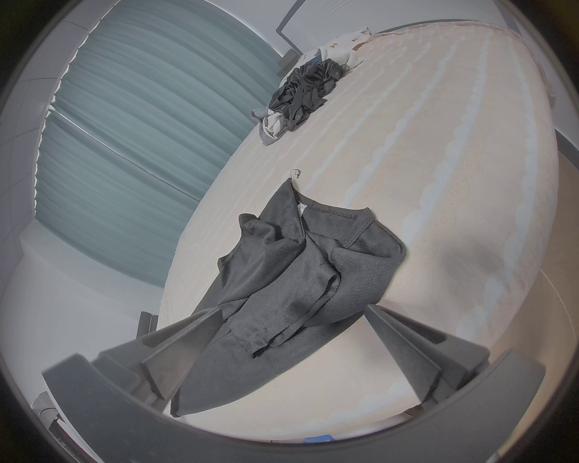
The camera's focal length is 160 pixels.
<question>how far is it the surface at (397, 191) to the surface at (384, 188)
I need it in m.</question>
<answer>0.013 m</answer>
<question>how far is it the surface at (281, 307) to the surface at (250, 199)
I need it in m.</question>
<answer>0.275 m</answer>
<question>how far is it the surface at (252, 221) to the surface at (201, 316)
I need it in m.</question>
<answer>0.171 m</answer>
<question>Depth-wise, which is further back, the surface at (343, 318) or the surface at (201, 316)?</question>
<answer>the surface at (343, 318)</answer>
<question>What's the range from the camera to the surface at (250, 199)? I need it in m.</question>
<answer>0.360 m</answer>
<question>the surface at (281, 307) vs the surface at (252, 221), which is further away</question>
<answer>the surface at (252, 221)</answer>
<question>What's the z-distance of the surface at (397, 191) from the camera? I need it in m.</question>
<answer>0.123 m</answer>
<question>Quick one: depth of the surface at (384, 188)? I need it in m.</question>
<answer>0.134 m</answer>
